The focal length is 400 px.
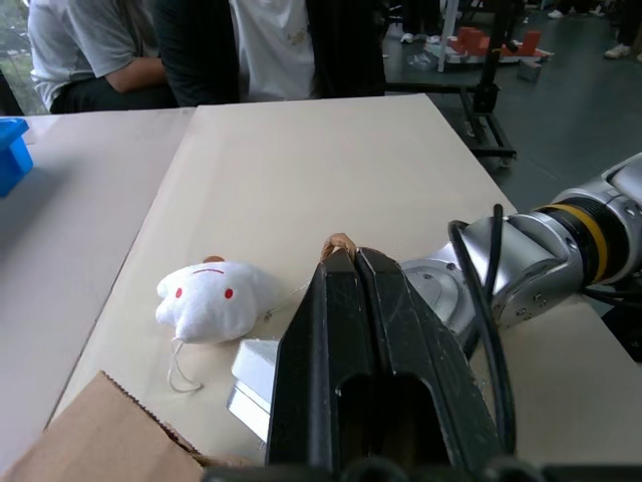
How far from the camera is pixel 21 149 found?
0.48 meters

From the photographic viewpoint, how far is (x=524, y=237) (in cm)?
23.0

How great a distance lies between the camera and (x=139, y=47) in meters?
1.06

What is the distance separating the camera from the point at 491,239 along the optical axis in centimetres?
22.5

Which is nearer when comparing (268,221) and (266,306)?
(266,306)

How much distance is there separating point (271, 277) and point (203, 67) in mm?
672

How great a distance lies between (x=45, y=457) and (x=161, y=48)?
0.86 meters

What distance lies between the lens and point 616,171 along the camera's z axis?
0.889ft

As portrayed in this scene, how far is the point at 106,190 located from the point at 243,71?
0.52 metres

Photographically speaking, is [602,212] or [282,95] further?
[282,95]

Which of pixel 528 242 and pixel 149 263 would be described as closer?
pixel 528 242

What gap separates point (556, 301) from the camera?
239mm

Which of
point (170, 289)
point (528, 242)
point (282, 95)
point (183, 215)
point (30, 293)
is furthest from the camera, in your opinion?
point (282, 95)

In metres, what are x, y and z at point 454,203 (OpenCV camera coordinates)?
(0.140, -0.043, 0.405)

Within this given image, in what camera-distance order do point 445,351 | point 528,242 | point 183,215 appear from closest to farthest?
point 445,351
point 528,242
point 183,215

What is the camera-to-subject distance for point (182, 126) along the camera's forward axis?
0.60 metres

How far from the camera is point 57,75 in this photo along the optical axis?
1009 millimetres

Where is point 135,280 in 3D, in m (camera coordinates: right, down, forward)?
(-0.156, 0.031, 0.340)

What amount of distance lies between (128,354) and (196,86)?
696mm

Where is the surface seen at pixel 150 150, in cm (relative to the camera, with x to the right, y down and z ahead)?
(-22.6, -12.9, 53.7)

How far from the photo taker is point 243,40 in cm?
83.0

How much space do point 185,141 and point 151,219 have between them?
0.622 ft

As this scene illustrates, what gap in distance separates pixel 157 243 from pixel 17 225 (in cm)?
16.5
